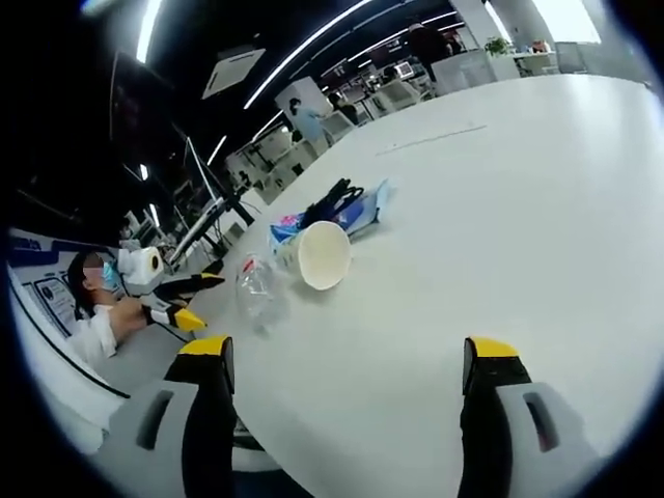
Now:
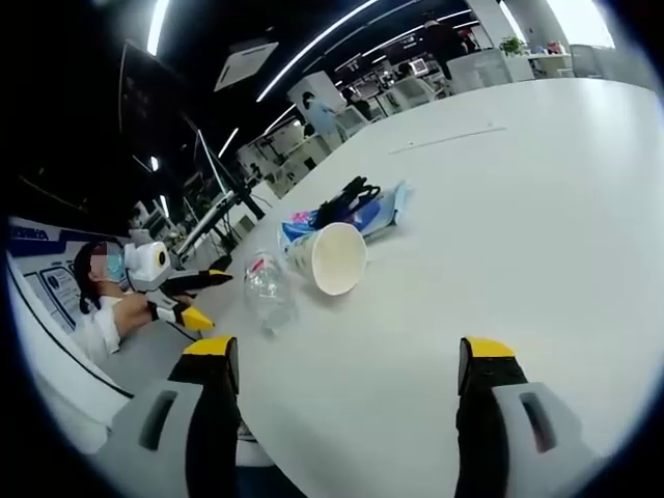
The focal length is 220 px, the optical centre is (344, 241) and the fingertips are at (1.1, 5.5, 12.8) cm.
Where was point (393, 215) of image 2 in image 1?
[376, 212]
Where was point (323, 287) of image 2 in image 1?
[310, 282]
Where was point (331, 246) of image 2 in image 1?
[316, 243]
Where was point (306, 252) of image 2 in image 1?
[293, 249]
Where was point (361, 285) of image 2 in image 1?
[347, 280]
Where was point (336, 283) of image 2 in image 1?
[323, 278]
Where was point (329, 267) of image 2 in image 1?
[315, 263]
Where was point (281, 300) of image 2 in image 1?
[272, 297]
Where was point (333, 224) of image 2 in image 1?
[318, 223]
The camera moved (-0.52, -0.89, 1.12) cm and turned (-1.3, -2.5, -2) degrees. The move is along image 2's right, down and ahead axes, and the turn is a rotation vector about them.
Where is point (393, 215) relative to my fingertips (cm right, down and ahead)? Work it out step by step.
Same point in image 1: (376, 212)
Lens distortion: small
Corrected for the turn = (376, 212) rotated by (1.3, 2.5, 2) degrees = (387, 208)
Shift in y = 208 - 215 = -7 px, too small to triangulate
Depth ≈ 24.3 cm
Right of the camera ≈ 5.6 cm
Down from the camera ≈ -3.0 cm
From the fingertips = (right, down, depth) - fingertips = (5.6, -3.0, 24.3) - (1.1, 5.5, 12.8) = (4.5, -8.5, 11.5) cm
Would closing now pinch that exact spot? no
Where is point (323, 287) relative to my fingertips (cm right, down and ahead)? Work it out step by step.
Same point in image 1: (310, 282)
Lens distortion: too large to triangulate
Depth ≈ 21.1 cm
Right of the camera = (x - centre x) × depth / focal length = (323 - 344) × 21.1 / 220 = -2.0 cm
Down from the camera = (y - centre y) × depth / focal length = (287 - 241) × 21.1 / 220 = 4.4 cm
From the fingertips = (right, down, depth) - fingertips = (-2.0, 4.4, 21.1) - (1.1, 5.5, 12.8) = (-3.1, -1.1, 8.3) cm
Would closing now pinch that exact spot? no
